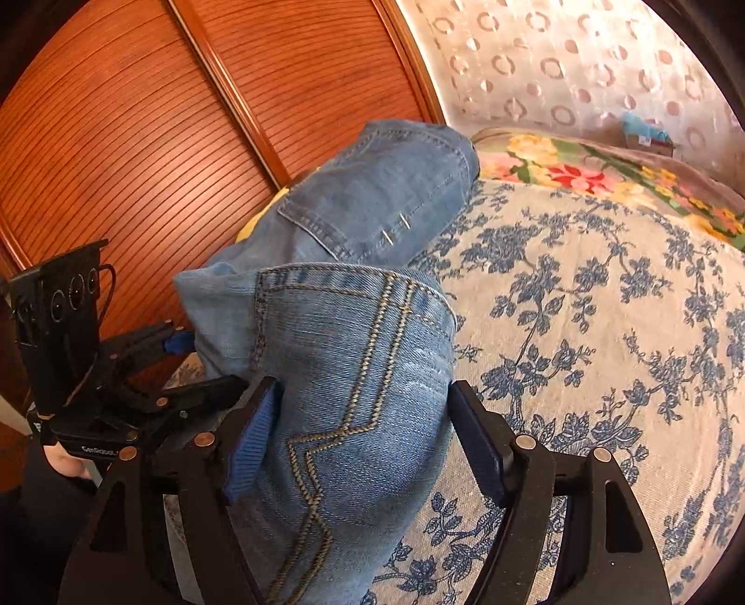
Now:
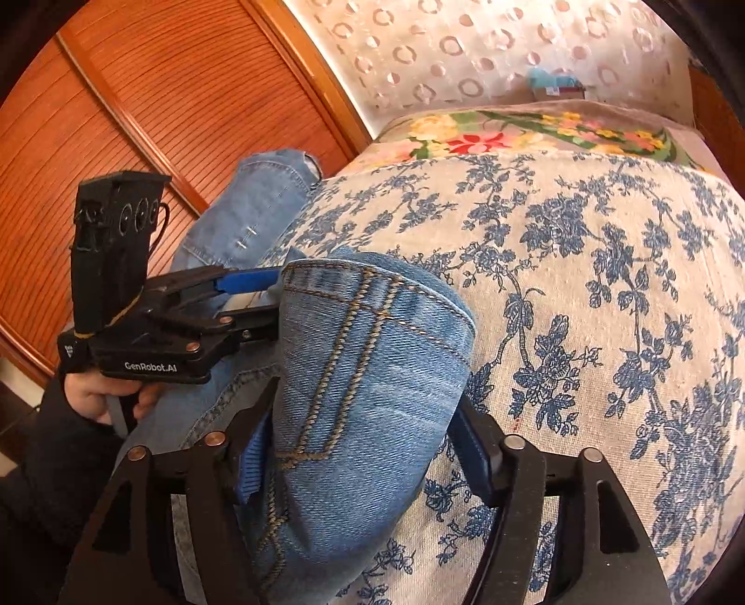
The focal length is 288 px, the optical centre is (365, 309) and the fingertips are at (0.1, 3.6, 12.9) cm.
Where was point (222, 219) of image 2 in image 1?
[360, 192]
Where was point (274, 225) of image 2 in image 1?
[433, 223]
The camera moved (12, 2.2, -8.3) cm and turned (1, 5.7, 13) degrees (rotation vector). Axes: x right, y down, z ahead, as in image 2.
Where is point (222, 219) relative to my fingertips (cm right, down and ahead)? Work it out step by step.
Match in image 1: (360, 192)
Lens distortion: too large to triangulate
Depth ≈ 28.5 cm
Right of the camera ≈ -16.1 cm
Down from the camera ≈ -10.1 cm
From the fingertips = (right, down, depth) - fingertips = (-16.1, -10.1, 28.5) - (0.1, 3.6, 12.9) = (-16.2, -13.7, 15.6) cm
Between the fingers? no
